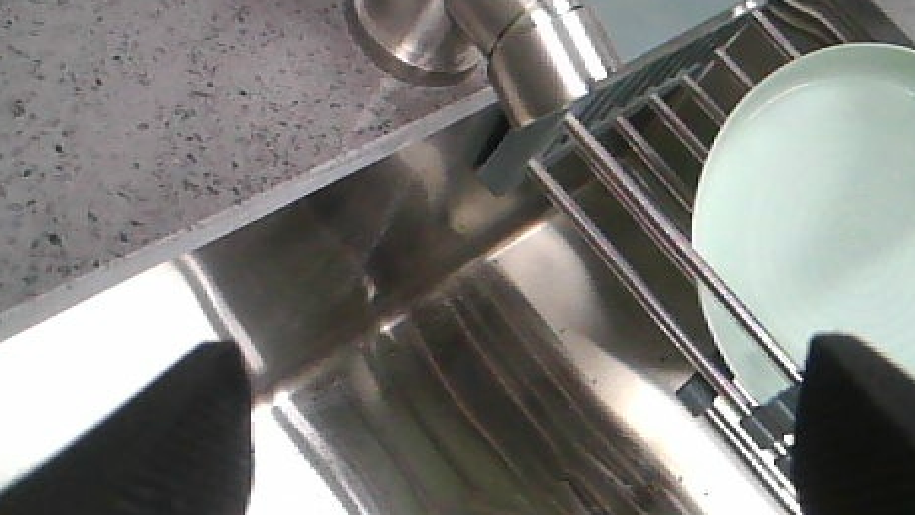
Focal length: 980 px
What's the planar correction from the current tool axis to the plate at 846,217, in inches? Move 6.5 inches right and 5.4 inches down.
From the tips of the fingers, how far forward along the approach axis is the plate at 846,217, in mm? I'd say 346 millimeters.
